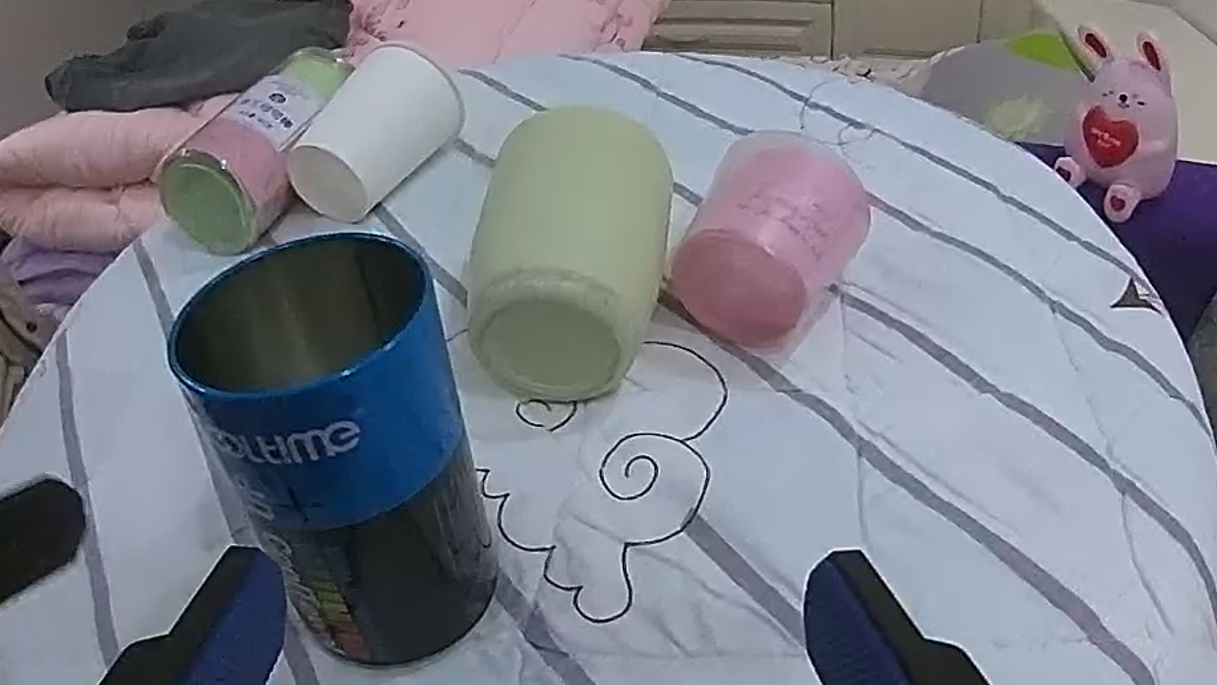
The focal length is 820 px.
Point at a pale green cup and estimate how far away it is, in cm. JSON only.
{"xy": [567, 262], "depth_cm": 27.0}
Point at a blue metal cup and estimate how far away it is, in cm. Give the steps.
Pixel: (345, 508)
Endpoints: (233, 479), (464, 425)
Apparent size = √((464 - 233)² + (479 - 425)²) = 237 px
True size ≈ 5.6 cm
Distance = focal length · true size / apparent size = 820 · 5.6 / 237 = 19.4 cm
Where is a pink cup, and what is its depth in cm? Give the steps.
Pixel: (781, 226)
Endpoints: (702, 206), (838, 276)
Apparent size = √((838 - 702)² + (276 - 206)²) = 153 px
True size ≈ 5.8 cm
Distance = focal length · true size / apparent size = 820 · 5.8 / 153 = 31.1 cm
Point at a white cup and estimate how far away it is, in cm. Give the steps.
Pixel: (397, 112)
Endpoints: (304, 202), (440, 65)
Apparent size = √((440 - 304)² + (202 - 65)²) = 193 px
True size ≈ 10.4 cm
Distance = focal length · true size / apparent size = 820 · 10.4 / 193 = 44.2 cm
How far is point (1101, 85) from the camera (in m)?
0.570
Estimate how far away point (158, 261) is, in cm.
42.7
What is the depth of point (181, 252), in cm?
43.2
